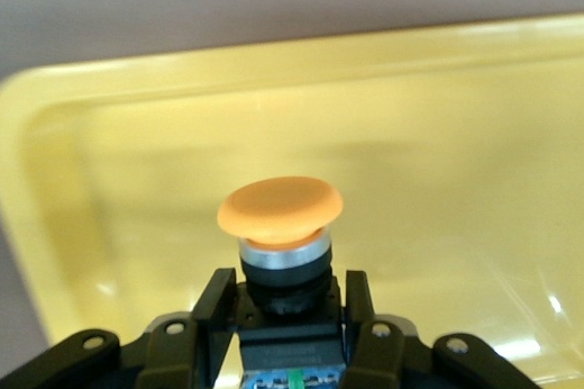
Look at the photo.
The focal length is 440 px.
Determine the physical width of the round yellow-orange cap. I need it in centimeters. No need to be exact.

Somewhere near 4 centimeters.

